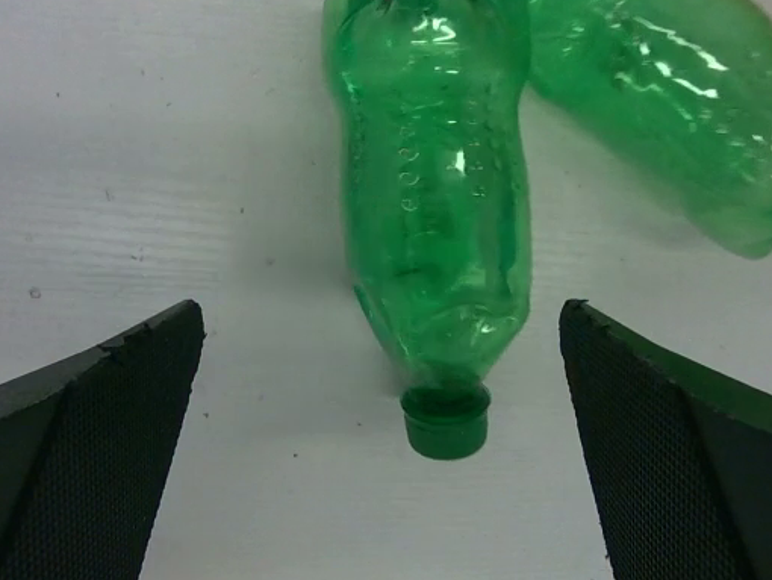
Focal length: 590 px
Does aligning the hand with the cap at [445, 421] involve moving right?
yes
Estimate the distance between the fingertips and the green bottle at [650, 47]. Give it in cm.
about 12 centimeters
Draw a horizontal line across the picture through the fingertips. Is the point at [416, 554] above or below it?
below
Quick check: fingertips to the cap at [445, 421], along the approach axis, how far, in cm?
about 1 centimeter
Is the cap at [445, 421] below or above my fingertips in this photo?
below
